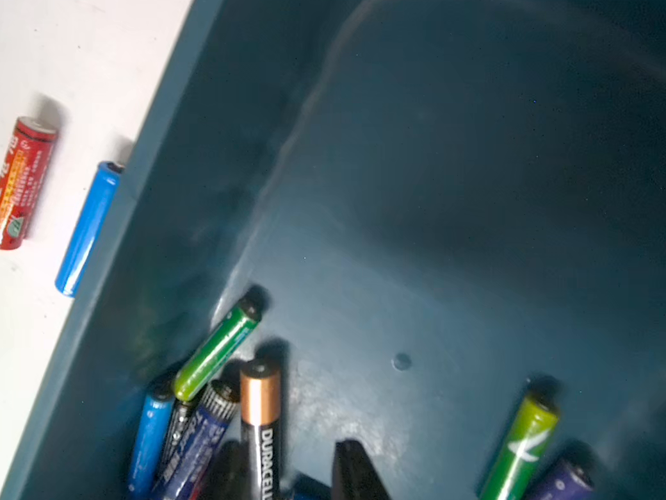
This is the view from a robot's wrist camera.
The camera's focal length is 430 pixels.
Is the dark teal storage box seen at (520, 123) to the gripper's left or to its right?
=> Relative to the gripper, the dark teal storage box seen at (520, 123) is on the right.
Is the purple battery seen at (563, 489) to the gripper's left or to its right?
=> Relative to the gripper, the purple battery seen at (563, 489) is on the right.
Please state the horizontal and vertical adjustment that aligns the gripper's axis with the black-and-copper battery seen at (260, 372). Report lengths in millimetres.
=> The sideways and vertical offset from the gripper's axis to the black-and-copper battery seen at (260, 372) is 7 mm to the left and 22 mm down.
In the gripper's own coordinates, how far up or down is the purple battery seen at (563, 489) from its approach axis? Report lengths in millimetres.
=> The up/down offset of the purple battery seen at (563, 489) from the tool axis, in the gripper frame, is 42 mm down.
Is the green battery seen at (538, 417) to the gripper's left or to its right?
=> Relative to the gripper, the green battery seen at (538, 417) is on the right.
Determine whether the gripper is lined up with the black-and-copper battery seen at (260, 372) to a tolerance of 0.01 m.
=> no
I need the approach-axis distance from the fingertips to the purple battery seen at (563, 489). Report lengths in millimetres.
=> Along the gripper's pointing direction, the purple battery seen at (563, 489) lies ahead of the fingertips by 24 mm.
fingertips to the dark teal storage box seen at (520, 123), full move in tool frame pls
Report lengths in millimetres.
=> The TCP reaches the dark teal storage box seen at (520, 123) after a tool-frame translation of 70 mm to the right, 55 mm up and 63 mm forward.
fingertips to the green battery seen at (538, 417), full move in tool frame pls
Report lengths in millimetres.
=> Measured from the fingertips in the gripper's own frame, the green battery seen at (538, 417) lies 78 mm to the right, 22 mm down and 31 mm forward.
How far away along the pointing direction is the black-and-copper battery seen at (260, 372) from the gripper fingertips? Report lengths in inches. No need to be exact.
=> The remaining forward travel before the fingers are even with the black-and-copper battery seen at (260, 372) is 2 in.
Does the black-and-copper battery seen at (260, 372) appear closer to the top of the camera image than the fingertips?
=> Yes.
